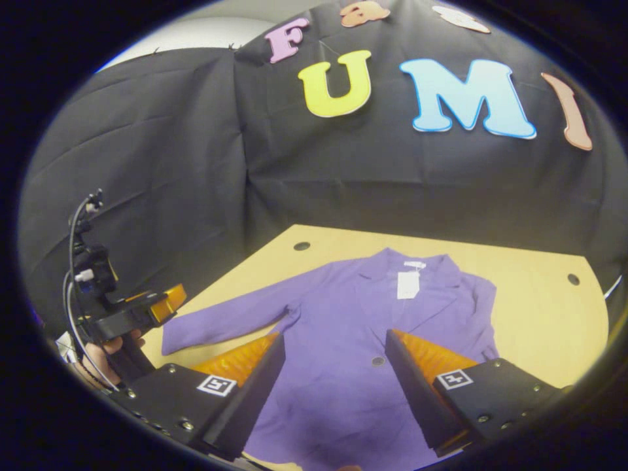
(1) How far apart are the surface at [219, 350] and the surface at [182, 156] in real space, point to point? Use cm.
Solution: 86.3
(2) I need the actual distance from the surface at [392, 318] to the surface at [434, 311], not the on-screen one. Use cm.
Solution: 7.9
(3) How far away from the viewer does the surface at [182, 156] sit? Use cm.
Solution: 73.0
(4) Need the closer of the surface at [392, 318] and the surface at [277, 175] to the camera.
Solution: surface at [392, 318]
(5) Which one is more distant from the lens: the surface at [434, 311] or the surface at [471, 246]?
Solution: surface at [471, 246]
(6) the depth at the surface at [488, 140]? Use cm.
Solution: 33.1
